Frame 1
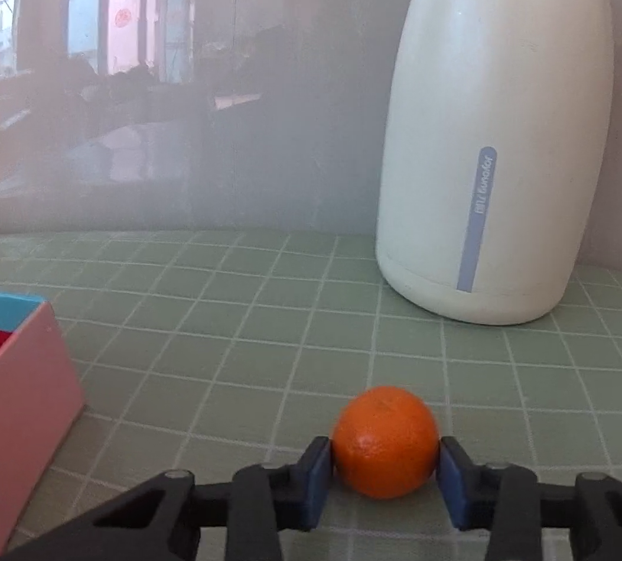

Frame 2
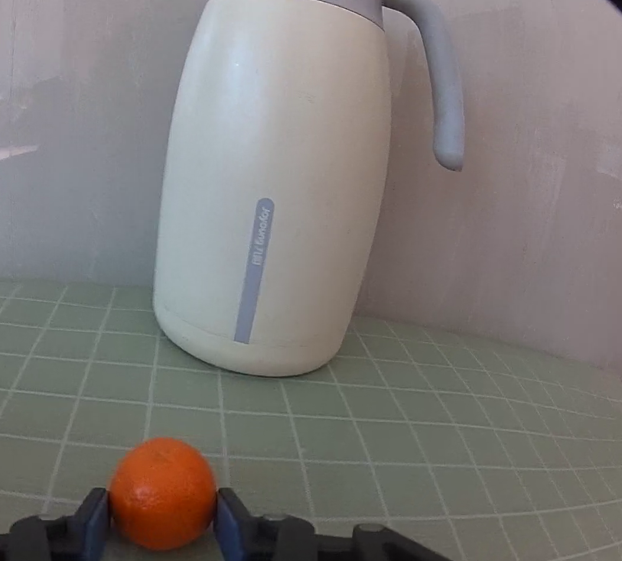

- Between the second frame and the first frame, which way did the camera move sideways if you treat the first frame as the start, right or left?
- Right.
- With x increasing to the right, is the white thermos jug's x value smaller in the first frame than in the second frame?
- No.
